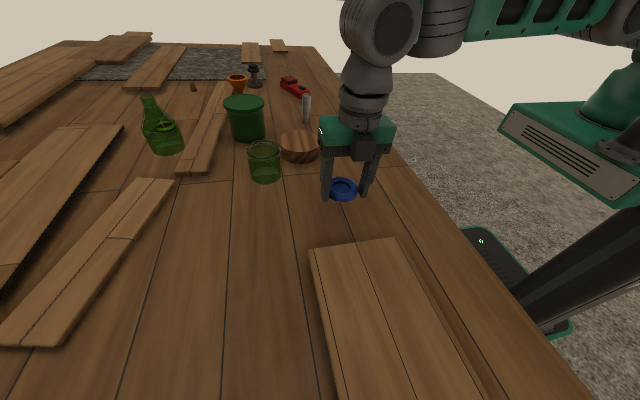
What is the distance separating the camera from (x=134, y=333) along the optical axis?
0.330 meters

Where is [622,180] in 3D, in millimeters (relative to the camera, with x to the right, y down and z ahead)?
(560, -36, 436)

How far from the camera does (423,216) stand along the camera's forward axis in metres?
0.530

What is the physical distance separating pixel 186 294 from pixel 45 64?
4.164ft

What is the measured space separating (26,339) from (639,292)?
2.340m

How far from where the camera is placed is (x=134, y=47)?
1.196m

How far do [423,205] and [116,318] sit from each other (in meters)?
0.603

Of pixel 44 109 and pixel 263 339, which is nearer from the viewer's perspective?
pixel 263 339

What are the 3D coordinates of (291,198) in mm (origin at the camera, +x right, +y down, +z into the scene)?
(-66, -3, 543)

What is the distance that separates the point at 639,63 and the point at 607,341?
1.276 meters

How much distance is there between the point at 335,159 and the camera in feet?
2.187

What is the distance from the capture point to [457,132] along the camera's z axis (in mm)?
2473

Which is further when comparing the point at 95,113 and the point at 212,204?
the point at 95,113

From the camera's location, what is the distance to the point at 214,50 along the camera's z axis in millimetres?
1333

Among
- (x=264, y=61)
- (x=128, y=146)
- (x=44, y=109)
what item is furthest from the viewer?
(x=264, y=61)

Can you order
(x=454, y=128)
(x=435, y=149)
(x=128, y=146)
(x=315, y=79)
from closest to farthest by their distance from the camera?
(x=128, y=146)
(x=315, y=79)
(x=435, y=149)
(x=454, y=128)

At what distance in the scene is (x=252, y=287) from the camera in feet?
1.274

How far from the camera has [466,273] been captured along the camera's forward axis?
0.434m

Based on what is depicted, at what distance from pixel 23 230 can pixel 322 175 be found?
53.1cm

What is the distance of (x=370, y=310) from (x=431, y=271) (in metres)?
0.157

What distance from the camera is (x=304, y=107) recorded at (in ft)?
2.510

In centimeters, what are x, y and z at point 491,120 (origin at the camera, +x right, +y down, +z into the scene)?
(200.4, -92.9, 274.8)

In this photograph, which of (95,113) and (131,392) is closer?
(131,392)
